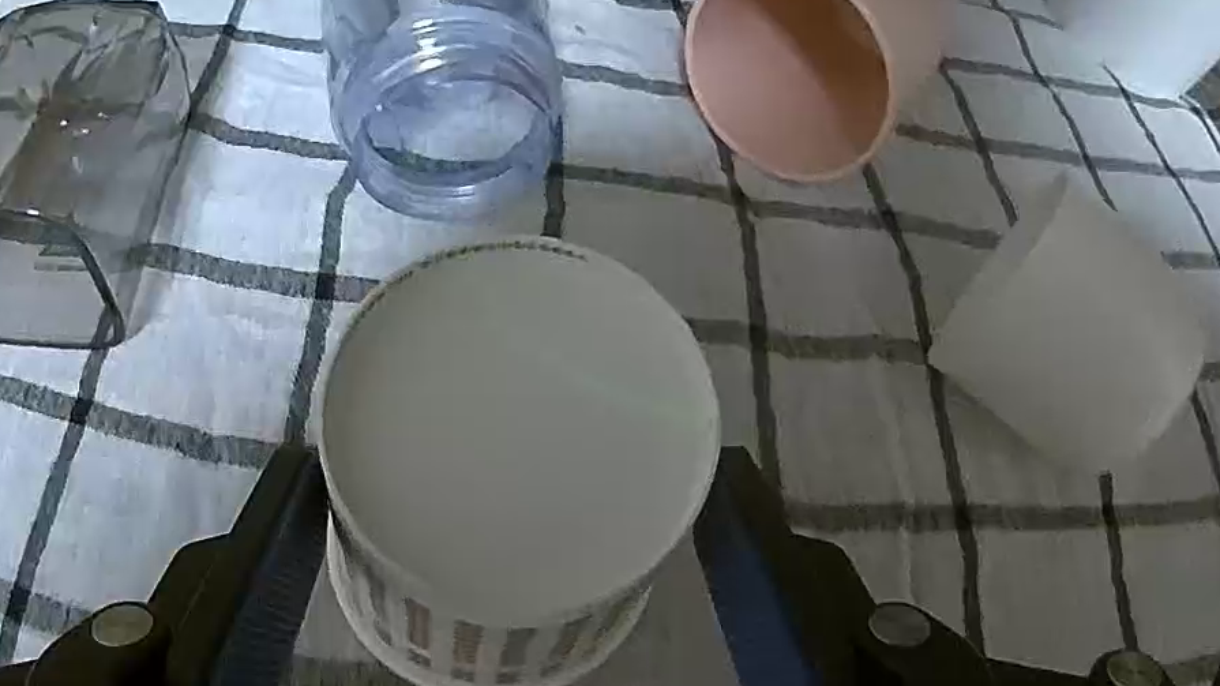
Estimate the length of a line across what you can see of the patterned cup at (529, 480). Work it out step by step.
Real size ≈ 4.6 cm
Endpoints: (327, 368), (667, 557)
Size in pixels = √((667 - 327)² + (557 - 368)²) = 389 px
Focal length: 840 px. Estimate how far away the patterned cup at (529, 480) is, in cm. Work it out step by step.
Depth = focal length × real size / size in pixels = 840 × 4.6 / 389 = 9.9 cm
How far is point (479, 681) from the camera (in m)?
0.124
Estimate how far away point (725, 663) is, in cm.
16.7
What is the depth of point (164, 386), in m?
0.201
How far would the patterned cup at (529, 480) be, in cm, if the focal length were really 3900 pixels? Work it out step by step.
Depth = focal length × real size / size in pixels = 3900 × 4.6 / 389 = 46.1 cm
